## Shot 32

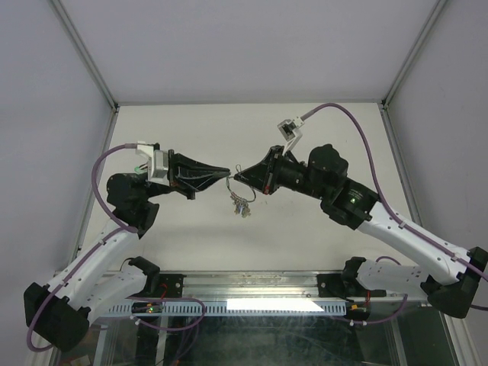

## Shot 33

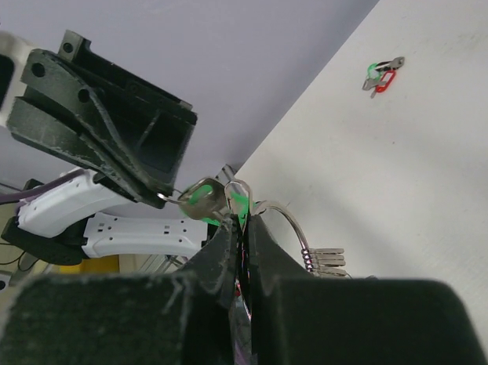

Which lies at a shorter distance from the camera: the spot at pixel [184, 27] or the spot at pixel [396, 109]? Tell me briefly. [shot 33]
The spot at pixel [396, 109] is nearer the lens.
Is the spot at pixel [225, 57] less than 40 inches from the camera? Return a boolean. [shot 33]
true
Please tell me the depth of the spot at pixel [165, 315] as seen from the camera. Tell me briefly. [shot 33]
The spot at pixel [165, 315] sits about 1.2 inches away.
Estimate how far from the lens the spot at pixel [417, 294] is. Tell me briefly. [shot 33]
1.3 inches, roughly.
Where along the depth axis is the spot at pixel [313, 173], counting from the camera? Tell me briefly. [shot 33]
Estimated at 23.4 inches.
